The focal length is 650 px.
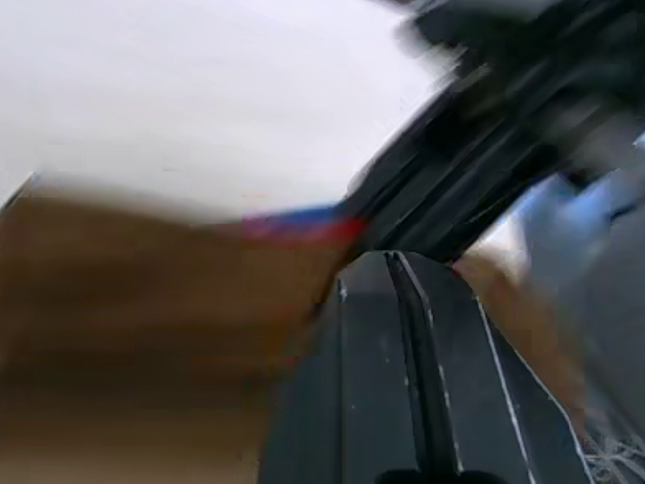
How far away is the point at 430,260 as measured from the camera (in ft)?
0.286

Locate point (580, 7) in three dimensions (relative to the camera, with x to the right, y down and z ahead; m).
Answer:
(0.050, -0.046, 0.123)

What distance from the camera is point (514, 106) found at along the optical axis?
0.446ft

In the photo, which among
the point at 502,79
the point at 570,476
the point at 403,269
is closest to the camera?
the point at 570,476

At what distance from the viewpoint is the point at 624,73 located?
12.8 centimetres

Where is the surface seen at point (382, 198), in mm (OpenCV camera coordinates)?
(15, -11, 162)

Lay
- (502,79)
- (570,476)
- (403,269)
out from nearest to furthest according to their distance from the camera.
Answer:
(570,476) → (403,269) → (502,79)

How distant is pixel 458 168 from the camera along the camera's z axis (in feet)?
0.491

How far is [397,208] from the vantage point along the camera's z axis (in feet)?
0.518

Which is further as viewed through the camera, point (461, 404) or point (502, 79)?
point (502, 79)

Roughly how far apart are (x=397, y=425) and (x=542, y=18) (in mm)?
98

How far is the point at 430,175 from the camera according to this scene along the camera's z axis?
0.153 meters

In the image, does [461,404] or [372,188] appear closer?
[461,404]

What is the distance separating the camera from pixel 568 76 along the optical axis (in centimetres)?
13.0

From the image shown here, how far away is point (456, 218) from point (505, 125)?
0.97 inches

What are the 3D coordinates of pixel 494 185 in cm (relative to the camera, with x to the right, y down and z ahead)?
(4.0, -1.3, 14.8)

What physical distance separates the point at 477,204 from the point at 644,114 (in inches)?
1.62

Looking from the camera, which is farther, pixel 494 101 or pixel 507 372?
pixel 494 101

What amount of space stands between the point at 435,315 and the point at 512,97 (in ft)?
0.261

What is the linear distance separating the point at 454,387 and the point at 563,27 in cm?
9.2

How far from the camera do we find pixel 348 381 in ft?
0.207

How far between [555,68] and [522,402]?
0.290 feet

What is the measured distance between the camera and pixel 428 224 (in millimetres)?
153
